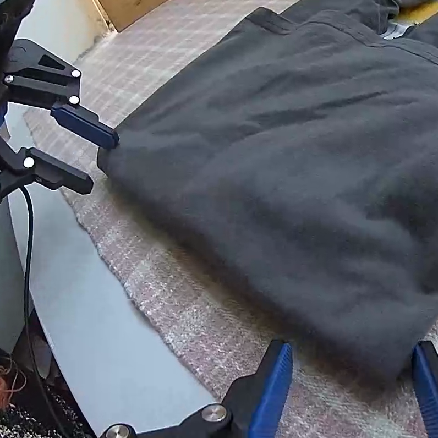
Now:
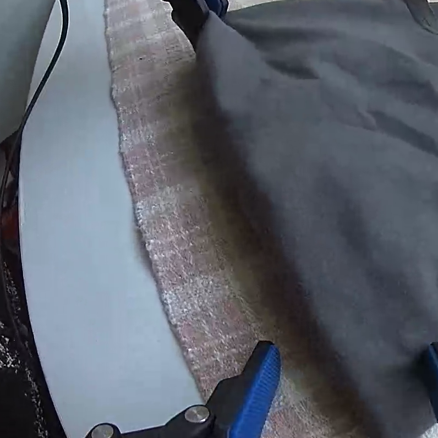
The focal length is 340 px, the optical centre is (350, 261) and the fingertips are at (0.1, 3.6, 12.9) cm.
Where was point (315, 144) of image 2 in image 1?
[213, 172]
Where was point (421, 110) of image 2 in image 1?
[291, 94]
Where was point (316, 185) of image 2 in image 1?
[225, 199]
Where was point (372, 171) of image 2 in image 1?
[263, 163]
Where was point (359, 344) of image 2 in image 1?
[306, 292]
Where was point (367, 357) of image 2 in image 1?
[317, 298]
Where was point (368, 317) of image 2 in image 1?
[306, 268]
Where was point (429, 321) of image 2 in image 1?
[363, 242]
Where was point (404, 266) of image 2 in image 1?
[318, 214]
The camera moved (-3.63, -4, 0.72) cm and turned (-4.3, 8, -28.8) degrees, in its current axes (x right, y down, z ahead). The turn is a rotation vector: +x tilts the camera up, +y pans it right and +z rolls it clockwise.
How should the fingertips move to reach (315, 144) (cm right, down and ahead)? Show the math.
Same point in image 1: (213, 172)
Lens distortion: too large to triangulate
Depth by eye ≈ 13.1 cm
Right of the camera ≈ -1.4 cm
Down from the camera ≈ -4.7 cm
From the fingertips = (right, down, depth) − fingertips = (-1.4, -4.7, 13.1) − (0.1, 3.6, 12.9) = (-1.5, -8.3, 0.2) cm
If I closed now, would that point be between the fingertips? no
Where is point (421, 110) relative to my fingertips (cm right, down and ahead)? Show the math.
Same point in image 1: (291, 94)
Lens distortion: large, but it mostly cancels out here
Corrected for the turn = (291, 94) rotated by (4.3, -8, 28.8) degrees = (340, 38)
Shift in x = 340 − 421 = -81 px
Pixels from centre = 340 − 350 = -10 px
Depth = (focal length × move right − pixels from centre × move ahead) ÷ shift = (340 × (-3.63) − (-10) × 0.72) ÷ (-81) = (-1234.2 − (-7.2)) ÷ (-81) = -1227 ÷ (-81) = 15.1 cm
Right of the camera ≈ 3.5 cm
Down from the camera ≈ -7.3 cm
From the fingertips = (right, down, depth) − fingertips = (3.5, -7.3, 15.1) − (0.1, 3.6, 12.9) = (3.4, -10.9, 2.2) cm
If I closed now, would that point be between the fingertips? no
